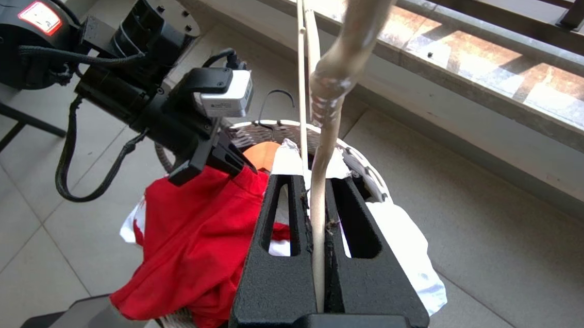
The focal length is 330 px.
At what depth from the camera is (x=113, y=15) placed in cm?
122.5

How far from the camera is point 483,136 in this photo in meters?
0.598

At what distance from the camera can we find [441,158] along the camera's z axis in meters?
0.736

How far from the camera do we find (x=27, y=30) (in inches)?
8.58

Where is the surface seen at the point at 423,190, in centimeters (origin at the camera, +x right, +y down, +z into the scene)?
(28.2, 5.7, 73.2)

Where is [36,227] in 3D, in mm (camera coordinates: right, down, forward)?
(-794, 199, 998)

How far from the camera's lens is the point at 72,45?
0.248 meters

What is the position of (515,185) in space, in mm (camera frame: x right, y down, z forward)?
(439, 43, 671)

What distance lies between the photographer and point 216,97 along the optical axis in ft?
0.923

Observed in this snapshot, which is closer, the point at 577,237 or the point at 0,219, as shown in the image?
the point at 577,237

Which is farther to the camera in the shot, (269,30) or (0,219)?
(0,219)

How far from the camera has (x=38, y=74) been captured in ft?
0.791

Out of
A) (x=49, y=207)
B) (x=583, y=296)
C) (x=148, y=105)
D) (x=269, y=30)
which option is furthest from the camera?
(x=49, y=207)

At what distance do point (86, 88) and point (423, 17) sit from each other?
50.4cm

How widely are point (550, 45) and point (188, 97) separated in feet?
1.587

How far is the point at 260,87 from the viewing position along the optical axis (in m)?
0.939

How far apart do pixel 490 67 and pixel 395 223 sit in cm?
29.2

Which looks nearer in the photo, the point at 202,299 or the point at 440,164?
the point at 202,299

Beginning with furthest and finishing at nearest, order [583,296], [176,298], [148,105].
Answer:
1. [583,296]
2. [176,298]
3. [148,105]

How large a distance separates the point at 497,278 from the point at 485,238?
75 mm

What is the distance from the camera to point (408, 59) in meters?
0.545

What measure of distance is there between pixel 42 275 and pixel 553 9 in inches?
50.42

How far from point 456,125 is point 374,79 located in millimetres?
179
